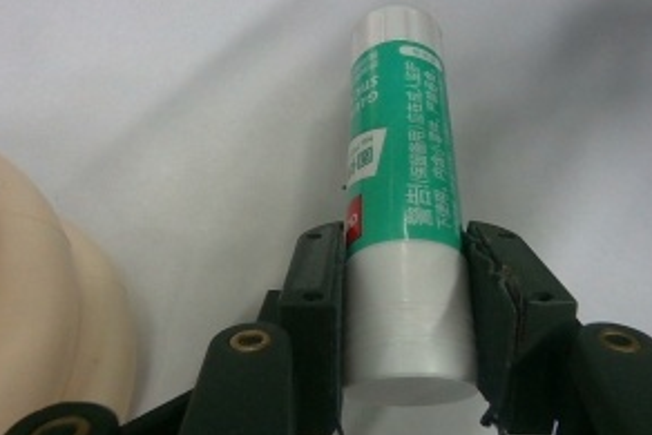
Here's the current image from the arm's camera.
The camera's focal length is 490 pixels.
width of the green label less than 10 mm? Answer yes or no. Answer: no
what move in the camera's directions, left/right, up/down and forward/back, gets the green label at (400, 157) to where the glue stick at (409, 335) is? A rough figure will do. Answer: right 0 mm, down 30 mm, back 15 mm
